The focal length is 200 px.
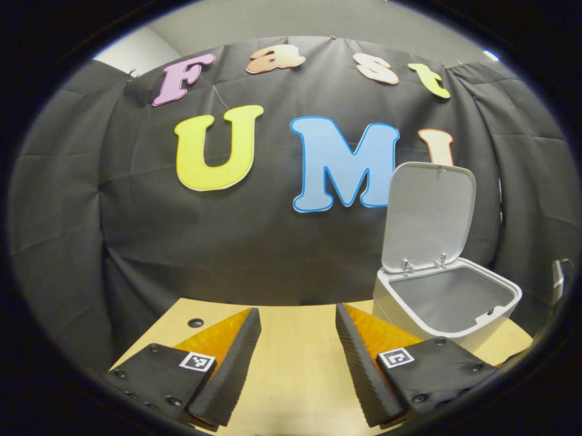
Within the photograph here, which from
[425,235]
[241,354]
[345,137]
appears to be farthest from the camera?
[345,137]

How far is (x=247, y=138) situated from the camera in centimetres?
57.2

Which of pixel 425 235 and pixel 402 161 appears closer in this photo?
pixel 425 235

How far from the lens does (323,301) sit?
0.632m

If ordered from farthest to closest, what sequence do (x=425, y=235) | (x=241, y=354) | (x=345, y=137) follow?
(x=345, y=137)
(x=425, y=235)
(x=241, y=354)

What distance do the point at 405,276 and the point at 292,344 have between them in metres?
0.376

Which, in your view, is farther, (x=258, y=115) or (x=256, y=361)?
(x=258, y=115)

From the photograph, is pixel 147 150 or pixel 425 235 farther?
pixel 147 150

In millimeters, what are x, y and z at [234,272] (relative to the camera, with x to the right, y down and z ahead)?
(-196, 211, 623)

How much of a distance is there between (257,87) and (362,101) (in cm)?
38.4

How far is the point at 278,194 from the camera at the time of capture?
58.8cm

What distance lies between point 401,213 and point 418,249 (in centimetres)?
9.1

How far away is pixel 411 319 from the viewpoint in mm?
157

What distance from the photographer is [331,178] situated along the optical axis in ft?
1.887

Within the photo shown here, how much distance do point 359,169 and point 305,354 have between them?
63.0cm

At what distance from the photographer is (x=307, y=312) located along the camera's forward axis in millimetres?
595

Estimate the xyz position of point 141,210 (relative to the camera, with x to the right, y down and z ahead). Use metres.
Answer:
(-0.591, -0.040, 0.601)

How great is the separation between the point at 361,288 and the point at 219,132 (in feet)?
2.607

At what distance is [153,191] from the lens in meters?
0.592

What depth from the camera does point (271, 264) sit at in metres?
0.616

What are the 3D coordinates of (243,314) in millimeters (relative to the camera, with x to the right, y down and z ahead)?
(-37, 85, 130)

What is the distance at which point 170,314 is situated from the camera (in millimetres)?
532

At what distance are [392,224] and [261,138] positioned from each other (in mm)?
492
